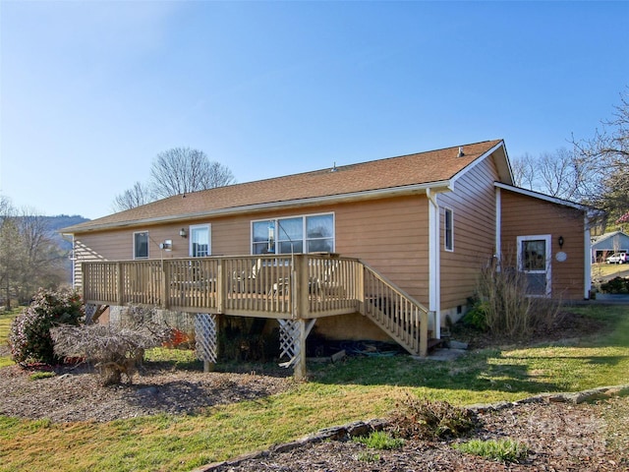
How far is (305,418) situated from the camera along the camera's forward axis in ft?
15.2

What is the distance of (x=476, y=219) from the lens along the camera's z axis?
1116cm

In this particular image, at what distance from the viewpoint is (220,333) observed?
8.22 metres

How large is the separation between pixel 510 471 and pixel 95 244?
16.4m

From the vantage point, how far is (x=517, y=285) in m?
8.97

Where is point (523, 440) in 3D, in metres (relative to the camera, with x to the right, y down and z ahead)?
(1.80, 1.75, 3.50)

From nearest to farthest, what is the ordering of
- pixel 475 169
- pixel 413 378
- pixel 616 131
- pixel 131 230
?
pixel 413 378
pixel 616 131
pixel 475 169
pixel 131 230

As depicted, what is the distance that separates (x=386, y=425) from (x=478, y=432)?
83cm

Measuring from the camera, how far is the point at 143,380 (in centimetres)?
694

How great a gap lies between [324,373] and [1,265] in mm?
27398

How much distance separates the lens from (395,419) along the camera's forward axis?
3977 millimetres

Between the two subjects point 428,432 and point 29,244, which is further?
point 29,244

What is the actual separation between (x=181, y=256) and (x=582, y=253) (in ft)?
39.6

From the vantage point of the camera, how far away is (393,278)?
8984 mm

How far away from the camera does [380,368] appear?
698 centimetres

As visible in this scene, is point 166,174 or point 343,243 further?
point 166,174

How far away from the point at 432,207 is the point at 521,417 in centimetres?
501

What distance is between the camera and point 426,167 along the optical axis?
9844 millimetres

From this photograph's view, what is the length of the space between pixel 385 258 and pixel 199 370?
4.53 meters

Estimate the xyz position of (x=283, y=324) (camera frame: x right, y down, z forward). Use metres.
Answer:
(-0.54, 1.54, 7.04)

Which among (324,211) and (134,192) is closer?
(324,211)

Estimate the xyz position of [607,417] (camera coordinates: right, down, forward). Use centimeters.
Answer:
(287, 177, 398)

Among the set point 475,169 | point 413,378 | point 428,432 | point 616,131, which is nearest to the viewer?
point 428,432
